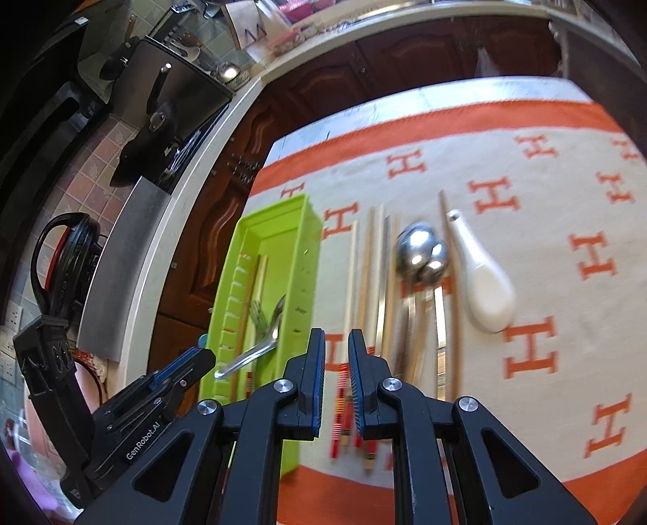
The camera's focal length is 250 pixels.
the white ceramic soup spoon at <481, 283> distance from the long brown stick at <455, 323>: 4 centimetres
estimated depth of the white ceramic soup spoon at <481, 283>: 17 centimetres
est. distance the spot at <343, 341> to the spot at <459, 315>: 11 centimetres
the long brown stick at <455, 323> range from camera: 18 centimetres
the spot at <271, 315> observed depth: 28 centimetres
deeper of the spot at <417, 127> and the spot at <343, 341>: the spot at <417, 127>
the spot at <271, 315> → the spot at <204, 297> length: 26 centimetres
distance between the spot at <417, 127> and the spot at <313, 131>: 23 centimetres
